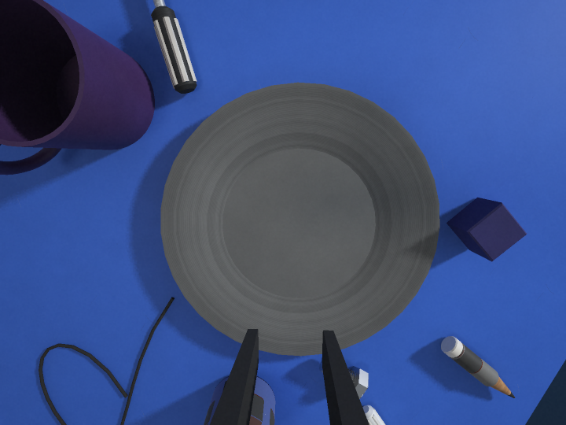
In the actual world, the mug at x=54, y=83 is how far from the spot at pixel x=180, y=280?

About 0.202 metres.

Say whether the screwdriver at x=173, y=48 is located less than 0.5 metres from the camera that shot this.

Yes.

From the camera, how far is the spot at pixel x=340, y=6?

About 0.262 metres.

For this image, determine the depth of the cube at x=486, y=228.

About 0.258 metres.

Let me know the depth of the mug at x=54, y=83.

About 0.268 metres.

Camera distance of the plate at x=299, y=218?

About 0.290 metres.

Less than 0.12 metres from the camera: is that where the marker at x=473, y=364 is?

No.

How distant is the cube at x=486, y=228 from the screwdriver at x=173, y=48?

About 0.295 metres.

